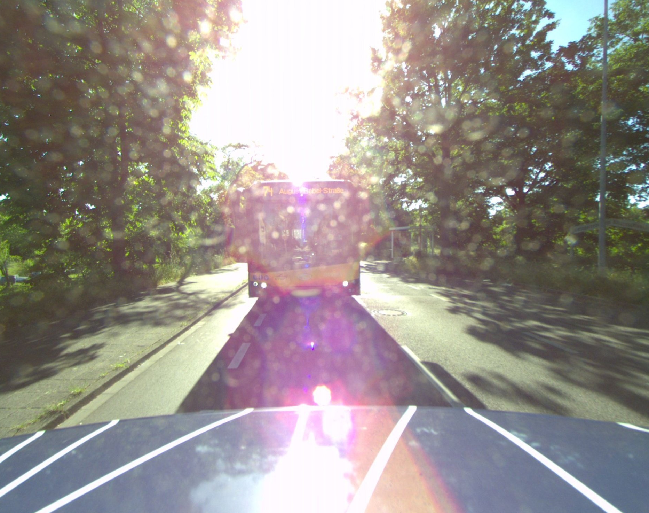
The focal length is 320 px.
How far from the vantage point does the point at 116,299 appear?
8060mm

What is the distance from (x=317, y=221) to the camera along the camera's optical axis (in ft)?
23.5

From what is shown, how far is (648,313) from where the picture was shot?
6.72m

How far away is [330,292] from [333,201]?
1.98 m

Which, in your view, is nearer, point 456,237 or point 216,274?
point 216,274

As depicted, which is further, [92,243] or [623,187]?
[623,187]

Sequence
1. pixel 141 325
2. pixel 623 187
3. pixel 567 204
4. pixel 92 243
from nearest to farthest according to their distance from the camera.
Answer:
1. pixel 141 325
2. pixel 92 243
3. pixel 623 187
4. pixel 567 204

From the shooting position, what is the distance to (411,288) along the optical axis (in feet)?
37.4

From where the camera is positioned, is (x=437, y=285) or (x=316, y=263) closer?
(x=316, y=263)

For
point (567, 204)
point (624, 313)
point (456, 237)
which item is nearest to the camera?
point (624, 313)

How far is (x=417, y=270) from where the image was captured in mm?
14935

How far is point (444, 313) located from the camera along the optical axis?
7451 millimetres

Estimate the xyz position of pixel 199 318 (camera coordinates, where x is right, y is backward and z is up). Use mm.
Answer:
(-2739, -6790, -1339)

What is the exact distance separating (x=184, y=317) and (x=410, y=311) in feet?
17.0

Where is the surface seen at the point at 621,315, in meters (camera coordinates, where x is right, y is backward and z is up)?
(6.37, -7.28, -1.25)

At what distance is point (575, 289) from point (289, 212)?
25.8 feet

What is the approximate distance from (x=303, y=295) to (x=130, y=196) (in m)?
9.75

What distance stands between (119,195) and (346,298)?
8.86 metres

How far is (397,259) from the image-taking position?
22469mm

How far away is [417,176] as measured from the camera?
2888cm

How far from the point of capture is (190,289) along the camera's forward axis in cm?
1049

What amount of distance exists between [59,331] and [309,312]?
4.90m

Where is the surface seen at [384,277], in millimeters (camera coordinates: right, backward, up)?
(2684, -14833, -935)
